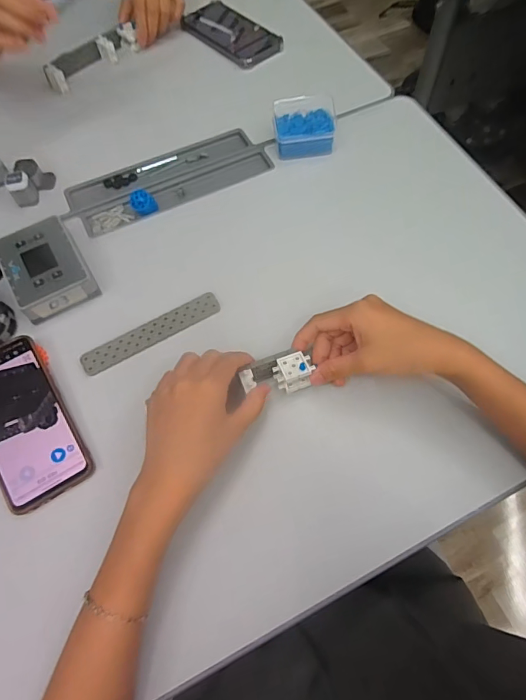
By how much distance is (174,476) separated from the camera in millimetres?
313

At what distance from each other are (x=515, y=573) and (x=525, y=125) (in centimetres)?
118.2

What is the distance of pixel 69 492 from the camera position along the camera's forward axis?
0.378 m

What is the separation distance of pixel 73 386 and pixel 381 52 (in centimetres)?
192.0

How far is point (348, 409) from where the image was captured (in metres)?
0.411

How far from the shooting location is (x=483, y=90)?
1.245m

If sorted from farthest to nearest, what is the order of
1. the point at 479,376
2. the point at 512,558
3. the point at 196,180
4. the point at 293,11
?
the point at 512,558 > the point at 293,11 > the point at 196,180 > the point at 479,376

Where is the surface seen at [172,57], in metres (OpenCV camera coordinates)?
(-0.133, -0.432, 0.662)

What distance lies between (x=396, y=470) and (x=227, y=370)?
190 millimetres

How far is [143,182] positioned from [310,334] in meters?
0.318

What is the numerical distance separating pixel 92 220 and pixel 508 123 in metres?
1.269

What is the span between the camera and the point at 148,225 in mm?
527

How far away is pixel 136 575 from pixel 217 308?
26.4 cm

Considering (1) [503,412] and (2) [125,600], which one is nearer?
(2) [125,600]

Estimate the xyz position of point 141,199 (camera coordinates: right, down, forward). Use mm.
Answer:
(-141, -174, 512)

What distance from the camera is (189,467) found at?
31.8 cm

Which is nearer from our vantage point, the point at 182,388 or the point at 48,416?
the point at 182,388

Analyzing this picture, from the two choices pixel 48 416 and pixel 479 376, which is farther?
pixel 48 416

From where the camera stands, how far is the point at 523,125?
1212 millimetres

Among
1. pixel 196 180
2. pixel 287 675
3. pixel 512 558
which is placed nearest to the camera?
pixel 287 675

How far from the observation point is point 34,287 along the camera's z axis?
17.49 inches

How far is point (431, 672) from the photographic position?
329 millimetres

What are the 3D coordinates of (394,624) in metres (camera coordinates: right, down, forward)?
(0.127, 0.265, 0.390)
